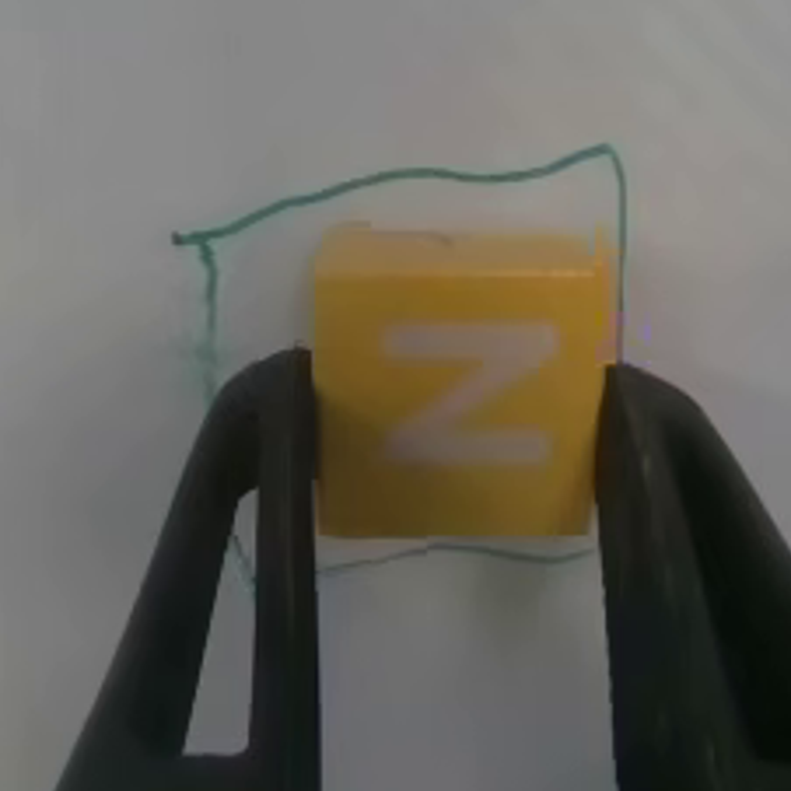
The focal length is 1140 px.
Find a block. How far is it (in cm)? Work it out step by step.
Location: (460, 344)
Edge pixels: (316, 381), (600, 381)
Size in pixels = 600 - 316 = 284 px
Actual size ≈ 2.9 cm
Distance = focal length * actual size / size in pixels = 1140 * 2.9 / 284 = 11.6 cm
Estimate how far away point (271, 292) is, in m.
0.130
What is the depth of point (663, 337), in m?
0.132
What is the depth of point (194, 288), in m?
0.129
